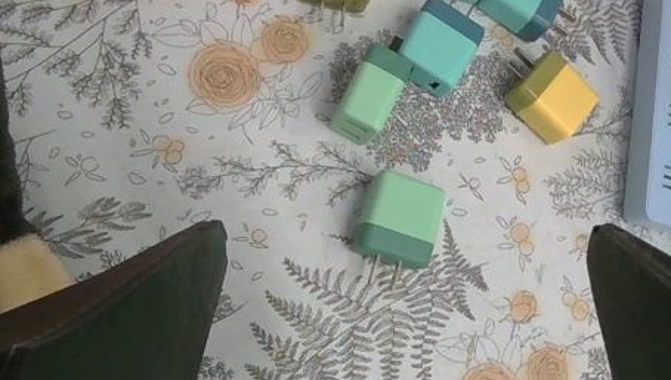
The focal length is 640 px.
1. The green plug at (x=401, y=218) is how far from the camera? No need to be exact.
About 34cm.
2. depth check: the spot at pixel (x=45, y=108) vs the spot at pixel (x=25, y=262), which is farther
The spot at pixel (x=45, y=108).
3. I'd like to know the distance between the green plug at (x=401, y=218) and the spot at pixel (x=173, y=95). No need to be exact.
About 14cm.
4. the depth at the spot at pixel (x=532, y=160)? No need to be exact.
About 39cm.
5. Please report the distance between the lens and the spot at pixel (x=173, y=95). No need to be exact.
About 36cm.
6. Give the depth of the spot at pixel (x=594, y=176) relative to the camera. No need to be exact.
About 40cm.
